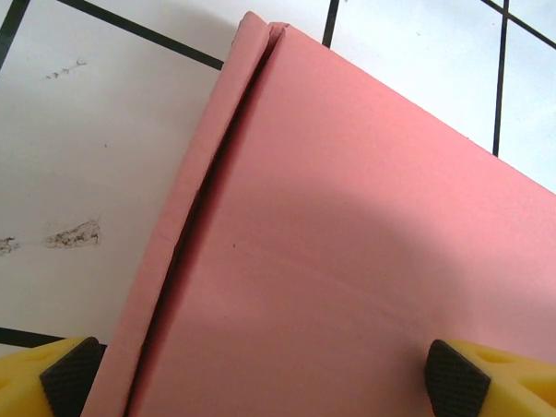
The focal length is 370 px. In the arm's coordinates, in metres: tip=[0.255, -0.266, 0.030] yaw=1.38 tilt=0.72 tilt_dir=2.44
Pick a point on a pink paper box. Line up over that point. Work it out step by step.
Pink paper box: at (337, 232)
Going straight down, the gripper lands at: (264, 356)
Gap right in the image ≈ 0.012 m
Gap up in the image ≈ 0.031 m
Image right, in the arm's axes = (cos(yaw), sin(yaw)) = (cos(1.38), sin(1.38)) = (0.190, 0.982)
Image up, in the arm's axes = (-sin(yaw), cos(yaw)) = (-0.982, 0.190)
Move = gap right · image right + gap up · image up = 0.012 · (0.190, 0.982) + 0.031 · (-0.982, 0.190) = (-0.028, 0.018) m
New position = tip + move = (0.255, -0.266) + (-0.028, 0.018) = (0.227, -0.248) m
Length of the move = √((-0.028)² + 0.018²) = 0.033 m
Already lined up (within 0.02 m)? 0.033 ≥ 0.02, so no
